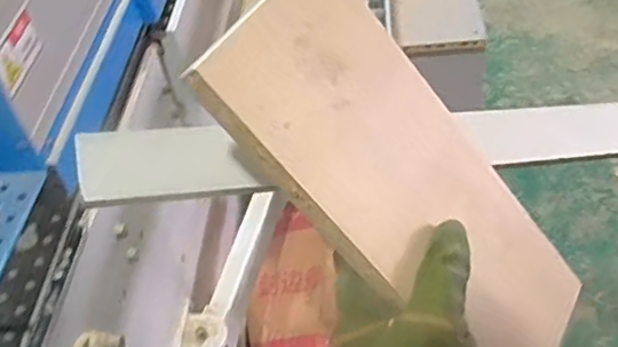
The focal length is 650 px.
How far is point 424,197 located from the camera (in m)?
0.38

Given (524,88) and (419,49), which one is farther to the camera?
(524,88)

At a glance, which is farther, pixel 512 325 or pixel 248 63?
pixel 512 325

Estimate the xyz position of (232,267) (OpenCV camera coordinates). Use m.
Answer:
(-0.137, 0.169, 1.168)

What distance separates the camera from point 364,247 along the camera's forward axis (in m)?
0.35

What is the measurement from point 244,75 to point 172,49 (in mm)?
807

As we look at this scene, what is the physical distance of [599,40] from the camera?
8.580ft

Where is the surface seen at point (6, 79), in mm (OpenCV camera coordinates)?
(-296, -92, 642)

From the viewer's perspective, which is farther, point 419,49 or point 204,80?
point 419,49

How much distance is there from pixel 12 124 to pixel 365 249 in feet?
1.54

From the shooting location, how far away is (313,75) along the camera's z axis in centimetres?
35.1

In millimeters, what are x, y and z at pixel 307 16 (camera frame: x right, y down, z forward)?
(-1, -85, 354)

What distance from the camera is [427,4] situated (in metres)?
1.67

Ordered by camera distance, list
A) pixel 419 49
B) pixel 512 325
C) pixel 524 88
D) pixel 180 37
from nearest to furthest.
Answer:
pixel 512 325 → pixel 180 37 → pixel 419 49 → pixel 524 88

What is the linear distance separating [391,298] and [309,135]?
0.10 m

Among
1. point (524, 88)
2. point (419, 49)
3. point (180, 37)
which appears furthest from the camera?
point (524, 88)

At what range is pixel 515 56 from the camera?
101.86 inches

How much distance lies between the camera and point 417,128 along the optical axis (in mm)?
390

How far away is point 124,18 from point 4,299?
458 millimetres

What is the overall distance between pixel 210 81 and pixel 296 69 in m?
0.06

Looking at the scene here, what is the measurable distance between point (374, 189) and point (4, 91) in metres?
0.45

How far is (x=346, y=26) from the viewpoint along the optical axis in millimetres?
370

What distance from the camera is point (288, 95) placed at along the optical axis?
1.111 ft
